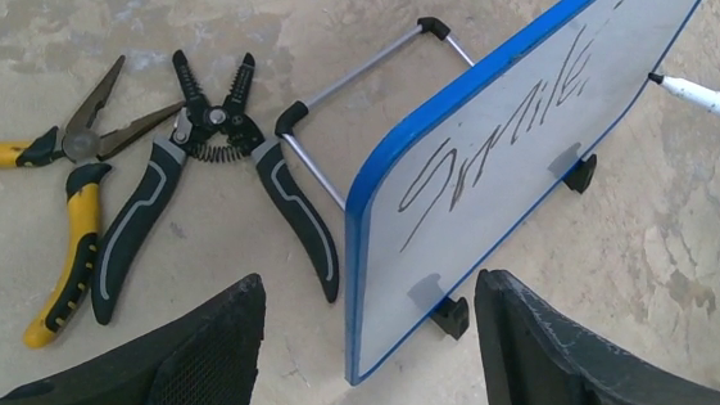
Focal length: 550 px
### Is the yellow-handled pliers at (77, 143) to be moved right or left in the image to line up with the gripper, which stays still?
right

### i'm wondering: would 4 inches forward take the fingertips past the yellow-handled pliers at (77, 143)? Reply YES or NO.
NO

